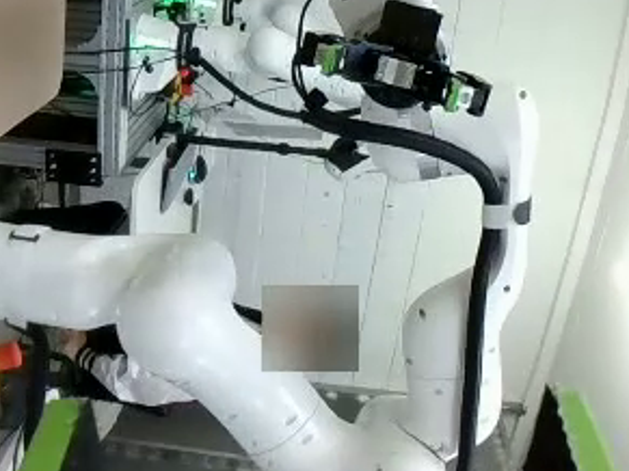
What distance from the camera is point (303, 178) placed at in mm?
3610

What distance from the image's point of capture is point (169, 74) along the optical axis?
196.4 cm

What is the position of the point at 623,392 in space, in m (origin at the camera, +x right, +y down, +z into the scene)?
(1.275, 0.655, 3.031)

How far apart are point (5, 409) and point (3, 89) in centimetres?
56.2

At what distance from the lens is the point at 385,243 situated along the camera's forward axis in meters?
3.762

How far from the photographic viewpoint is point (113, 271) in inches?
32.74

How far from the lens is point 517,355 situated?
3.980 metres

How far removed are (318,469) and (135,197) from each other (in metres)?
1.275

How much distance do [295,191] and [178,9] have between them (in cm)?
156.0

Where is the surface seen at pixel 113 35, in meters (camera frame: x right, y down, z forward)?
(-0.478, -0.476, 1.787)

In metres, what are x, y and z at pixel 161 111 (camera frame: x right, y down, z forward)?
(-0.457, -0.370, 2.291)

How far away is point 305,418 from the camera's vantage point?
2.787 feet

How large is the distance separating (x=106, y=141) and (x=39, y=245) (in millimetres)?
1109

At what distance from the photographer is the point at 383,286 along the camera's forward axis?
3881mm

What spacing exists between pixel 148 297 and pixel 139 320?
2.6 cm

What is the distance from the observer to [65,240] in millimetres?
854

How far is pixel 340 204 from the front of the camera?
3.674m

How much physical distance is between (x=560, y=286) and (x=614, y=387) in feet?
2.617
